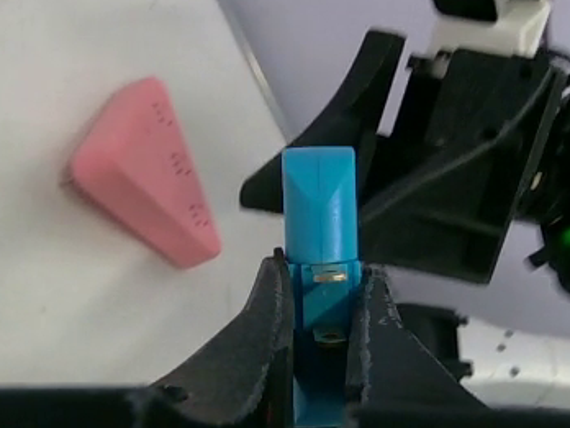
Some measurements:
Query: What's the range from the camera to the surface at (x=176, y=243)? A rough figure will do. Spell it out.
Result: Nineteen inches.
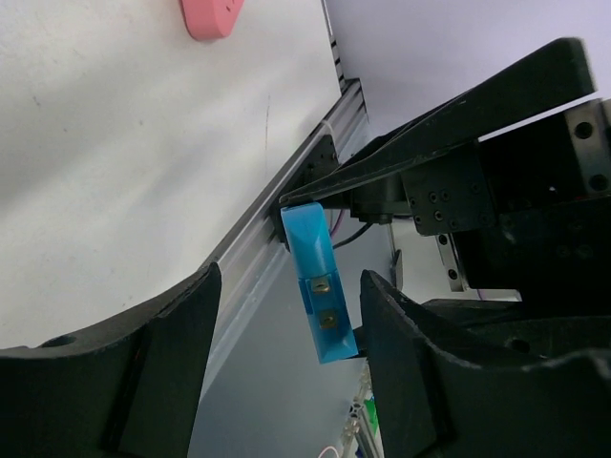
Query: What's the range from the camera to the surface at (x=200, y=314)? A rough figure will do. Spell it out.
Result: Five inches.
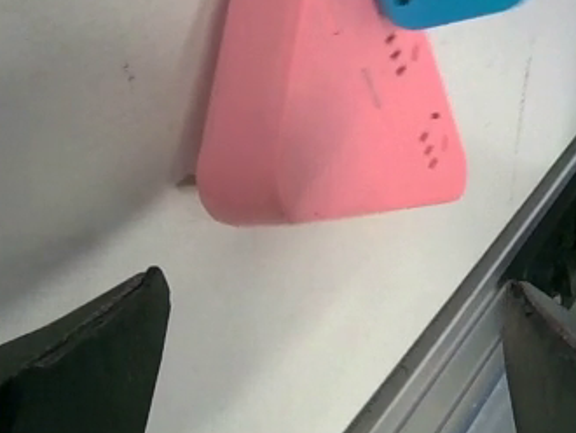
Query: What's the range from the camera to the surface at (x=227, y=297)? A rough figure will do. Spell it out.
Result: Ten inches.
